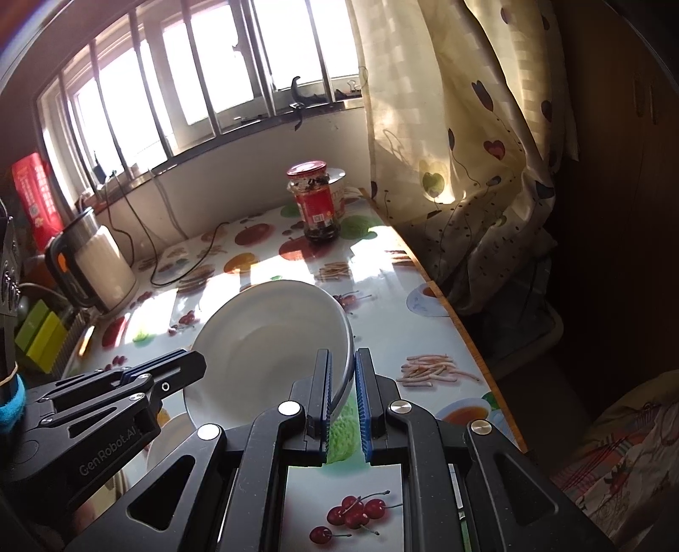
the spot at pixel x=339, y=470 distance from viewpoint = 18.8cm
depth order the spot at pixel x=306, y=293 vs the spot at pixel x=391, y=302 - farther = The spot at pixel x=391, y=302
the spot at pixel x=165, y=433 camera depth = 16.3cm
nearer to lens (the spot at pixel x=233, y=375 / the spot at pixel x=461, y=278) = The spot at pixel x=233, y=375
